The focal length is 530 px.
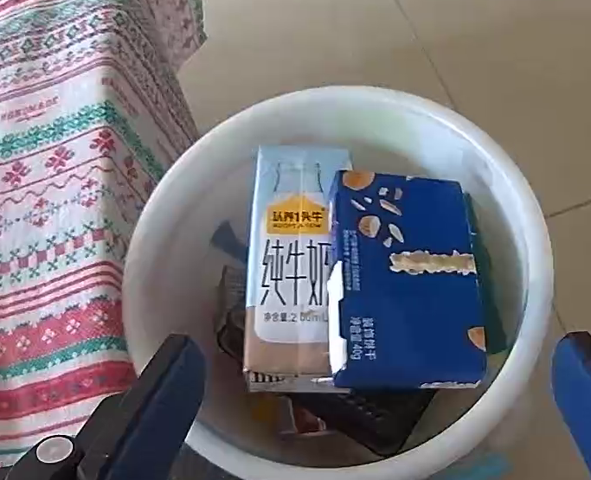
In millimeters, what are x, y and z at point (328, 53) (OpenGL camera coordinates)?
(41, 255, -698)

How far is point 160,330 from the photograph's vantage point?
0.781 ft

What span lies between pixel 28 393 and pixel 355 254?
0.510 ft

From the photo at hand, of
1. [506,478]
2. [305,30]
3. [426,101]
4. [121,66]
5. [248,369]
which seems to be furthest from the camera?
[305,30]

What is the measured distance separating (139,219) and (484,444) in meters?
0.26

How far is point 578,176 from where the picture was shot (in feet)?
1.78

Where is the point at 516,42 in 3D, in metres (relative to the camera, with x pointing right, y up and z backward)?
(0.299, 0.271, -0.651)

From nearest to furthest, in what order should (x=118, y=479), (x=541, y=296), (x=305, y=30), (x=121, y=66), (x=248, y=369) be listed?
(x=118, y=479)
(x=541, y=296)
(x=248, y=369)
(x=121, y=66)
(x=305, y=30)

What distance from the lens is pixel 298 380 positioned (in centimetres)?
21.8

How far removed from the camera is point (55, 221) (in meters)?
0.25

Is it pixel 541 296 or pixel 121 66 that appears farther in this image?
pixel 121 66

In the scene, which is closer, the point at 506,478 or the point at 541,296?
the point at 541,296

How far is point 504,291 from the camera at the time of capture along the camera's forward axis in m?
0.22

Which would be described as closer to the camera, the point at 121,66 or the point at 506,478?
the point at 121,66

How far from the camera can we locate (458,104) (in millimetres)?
619

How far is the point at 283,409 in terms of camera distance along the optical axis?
11.02 inches

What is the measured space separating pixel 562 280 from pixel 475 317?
14.08 inches

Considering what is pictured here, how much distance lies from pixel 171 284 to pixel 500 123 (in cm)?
48.3

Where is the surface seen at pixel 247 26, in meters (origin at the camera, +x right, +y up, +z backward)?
(-0.078, 0.316, -0.753)

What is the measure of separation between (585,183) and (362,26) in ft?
1.25

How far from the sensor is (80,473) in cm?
7.3

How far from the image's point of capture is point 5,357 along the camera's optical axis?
217mm

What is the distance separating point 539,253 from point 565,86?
1.700ft
